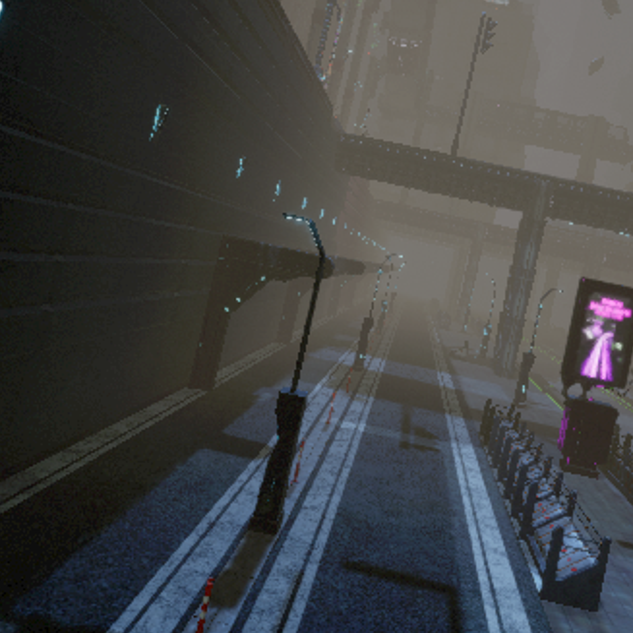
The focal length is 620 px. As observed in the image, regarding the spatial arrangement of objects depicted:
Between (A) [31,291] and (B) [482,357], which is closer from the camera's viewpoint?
(A) [31,291]

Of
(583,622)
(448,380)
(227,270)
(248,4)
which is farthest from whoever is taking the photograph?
(448,380)

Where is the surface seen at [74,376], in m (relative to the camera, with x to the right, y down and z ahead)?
(-4.90, 1.14, 13.87)

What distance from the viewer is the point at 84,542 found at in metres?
10.5

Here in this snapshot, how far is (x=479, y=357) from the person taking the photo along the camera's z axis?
141 feet

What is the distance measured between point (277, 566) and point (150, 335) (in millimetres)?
8152

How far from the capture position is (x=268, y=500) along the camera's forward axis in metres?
11.6

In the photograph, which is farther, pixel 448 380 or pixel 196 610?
pixel 448 380

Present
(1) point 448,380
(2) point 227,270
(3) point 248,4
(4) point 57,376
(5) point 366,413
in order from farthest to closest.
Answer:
1. (1) point 448,380
2. (5) point 366,413
3. (2) point 227,270
4. (3) point 248,4
5. (4) point 57,376

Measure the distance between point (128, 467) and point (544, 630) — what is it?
8405mm

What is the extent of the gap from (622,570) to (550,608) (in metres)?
3.10

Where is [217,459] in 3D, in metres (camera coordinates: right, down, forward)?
(-2.12, 3.14, 14.96)

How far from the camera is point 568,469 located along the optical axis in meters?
19.2

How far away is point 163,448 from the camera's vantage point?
1507 centimetres

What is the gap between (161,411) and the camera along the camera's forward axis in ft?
58.2

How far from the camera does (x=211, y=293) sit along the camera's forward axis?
20.2m

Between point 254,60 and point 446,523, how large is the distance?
14098mm

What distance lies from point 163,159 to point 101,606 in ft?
31.7

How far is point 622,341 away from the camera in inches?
740

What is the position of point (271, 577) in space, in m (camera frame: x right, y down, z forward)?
(-0.61, 4.01, 10.46)

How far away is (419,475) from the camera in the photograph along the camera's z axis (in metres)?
16.4

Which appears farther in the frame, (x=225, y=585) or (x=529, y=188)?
(x=529, y=188)

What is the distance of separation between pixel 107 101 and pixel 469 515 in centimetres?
1161
